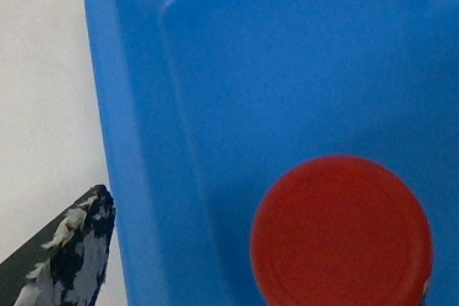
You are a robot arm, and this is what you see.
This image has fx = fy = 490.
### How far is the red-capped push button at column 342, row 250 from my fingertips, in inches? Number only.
0.5

